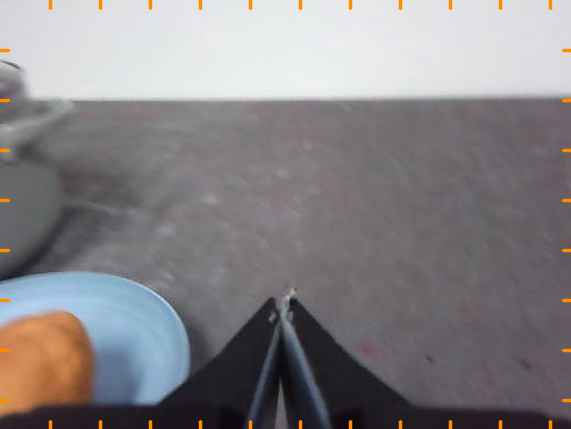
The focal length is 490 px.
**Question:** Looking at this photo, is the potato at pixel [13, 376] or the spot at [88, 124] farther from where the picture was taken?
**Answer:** The spot at [88, 124]

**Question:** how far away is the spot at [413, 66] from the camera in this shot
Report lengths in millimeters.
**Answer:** 713mm

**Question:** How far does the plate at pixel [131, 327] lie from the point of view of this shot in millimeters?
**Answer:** 324mm

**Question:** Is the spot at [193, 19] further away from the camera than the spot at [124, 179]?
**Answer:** Yes

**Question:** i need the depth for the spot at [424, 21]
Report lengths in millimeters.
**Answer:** 682mm

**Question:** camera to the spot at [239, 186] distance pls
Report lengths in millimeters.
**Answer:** 508mm

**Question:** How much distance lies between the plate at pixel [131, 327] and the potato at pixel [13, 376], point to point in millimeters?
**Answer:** 106mm

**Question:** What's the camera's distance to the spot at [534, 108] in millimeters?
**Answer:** 656mm

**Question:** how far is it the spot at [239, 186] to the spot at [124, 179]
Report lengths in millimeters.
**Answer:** 129mm

